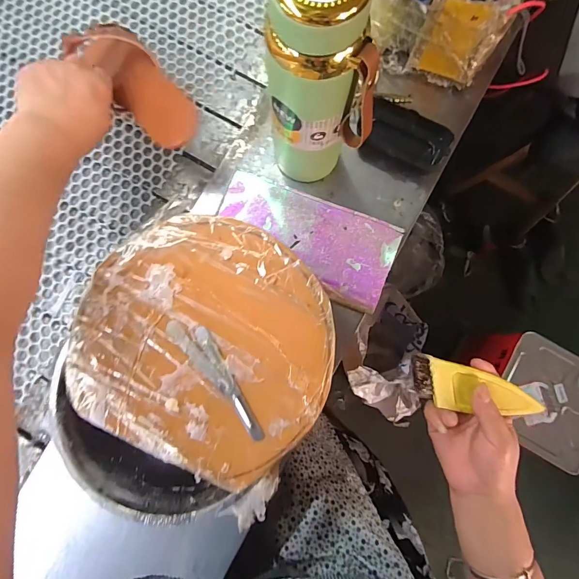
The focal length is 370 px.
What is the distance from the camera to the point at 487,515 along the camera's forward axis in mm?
360

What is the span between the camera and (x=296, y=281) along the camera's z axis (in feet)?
1.172

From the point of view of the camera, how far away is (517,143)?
1.007 meters

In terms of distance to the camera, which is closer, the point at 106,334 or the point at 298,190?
the point at 106,334

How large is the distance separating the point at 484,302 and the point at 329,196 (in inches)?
36.97

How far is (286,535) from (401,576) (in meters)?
0.149

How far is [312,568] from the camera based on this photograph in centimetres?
48.1

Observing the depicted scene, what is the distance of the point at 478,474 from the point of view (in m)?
0.364

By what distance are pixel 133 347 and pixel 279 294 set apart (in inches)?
5.86

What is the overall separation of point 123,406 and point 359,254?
29.0 centimetres

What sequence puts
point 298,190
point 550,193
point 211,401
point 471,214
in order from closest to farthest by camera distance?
point 211,401, point 298,190, point 550,193, point 471,214

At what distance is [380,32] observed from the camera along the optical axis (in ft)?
1.444

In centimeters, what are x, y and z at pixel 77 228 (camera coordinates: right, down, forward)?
(-27.1, -7.8, 47.7)

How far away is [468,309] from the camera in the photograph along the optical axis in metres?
1.194

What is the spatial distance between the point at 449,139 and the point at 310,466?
0.478 m

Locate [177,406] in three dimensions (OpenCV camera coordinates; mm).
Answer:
(-105, 110, 349)

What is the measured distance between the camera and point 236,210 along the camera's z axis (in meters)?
0.441

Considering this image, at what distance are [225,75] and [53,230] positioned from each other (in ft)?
0.992

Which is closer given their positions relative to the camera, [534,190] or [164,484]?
[164,484]

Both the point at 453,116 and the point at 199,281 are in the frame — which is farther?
the point at 453,116

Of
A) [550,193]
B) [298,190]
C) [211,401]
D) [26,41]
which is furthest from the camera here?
[550,193]

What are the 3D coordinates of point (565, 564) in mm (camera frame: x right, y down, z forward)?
(822, 819, 1110)

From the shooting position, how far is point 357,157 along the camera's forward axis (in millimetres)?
469
